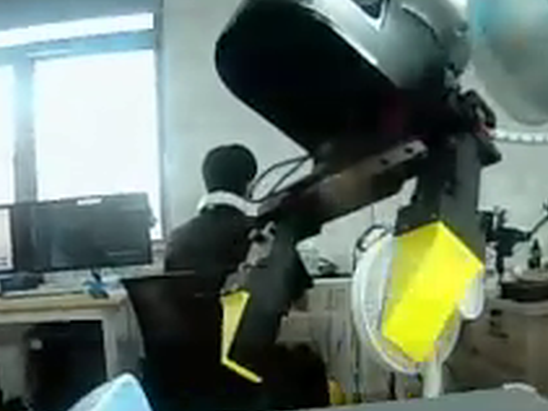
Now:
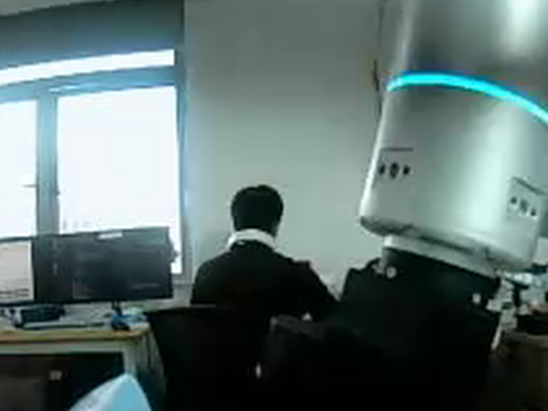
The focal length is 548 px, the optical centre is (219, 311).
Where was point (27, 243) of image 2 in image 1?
[5, 211]
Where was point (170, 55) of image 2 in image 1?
[148, 19]
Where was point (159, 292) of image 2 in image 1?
[138, 258]
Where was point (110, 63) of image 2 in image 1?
[88, 28]
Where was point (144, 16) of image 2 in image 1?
out of view
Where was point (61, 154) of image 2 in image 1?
[38, 121]
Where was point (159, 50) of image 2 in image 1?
[138, 14]
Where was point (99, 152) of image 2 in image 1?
[77, 116]
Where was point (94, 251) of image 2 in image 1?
[73, 217]
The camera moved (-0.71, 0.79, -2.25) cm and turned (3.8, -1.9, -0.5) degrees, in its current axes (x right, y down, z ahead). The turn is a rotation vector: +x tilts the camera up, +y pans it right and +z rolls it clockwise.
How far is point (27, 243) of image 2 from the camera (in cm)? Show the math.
Same point in image 1: (5, 211)
Lens distortion: too large to triangulate
Depth by eye ≈ 256.5 cm
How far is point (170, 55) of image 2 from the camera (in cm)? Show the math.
Same point in image 1: (148, 19)
Lens distortion: too large to triangulate
Depth by eye ≈ 288.4 cm
